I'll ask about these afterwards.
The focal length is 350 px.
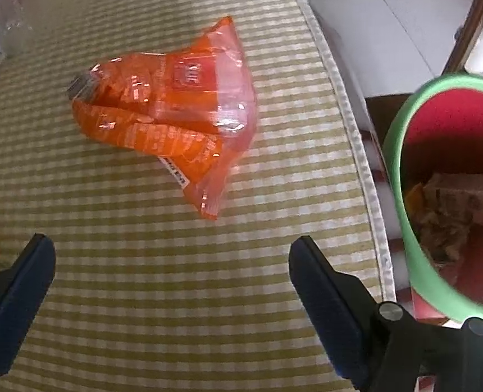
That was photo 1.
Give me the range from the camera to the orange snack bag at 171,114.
18.6cm
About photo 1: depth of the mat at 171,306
18.1cm
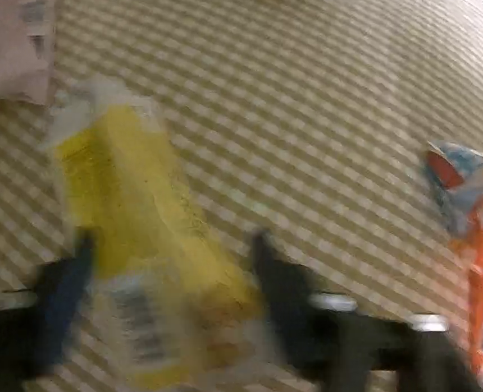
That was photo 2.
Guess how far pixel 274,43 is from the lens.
18.0cm
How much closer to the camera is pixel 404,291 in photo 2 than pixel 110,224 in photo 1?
5.5cm
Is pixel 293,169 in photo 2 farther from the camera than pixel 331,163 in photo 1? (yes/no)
no
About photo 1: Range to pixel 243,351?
16.8cm
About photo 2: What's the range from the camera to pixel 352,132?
16.9cm
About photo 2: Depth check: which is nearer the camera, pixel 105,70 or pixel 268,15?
pixel 105,70
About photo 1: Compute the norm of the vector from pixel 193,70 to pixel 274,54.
7.7cm
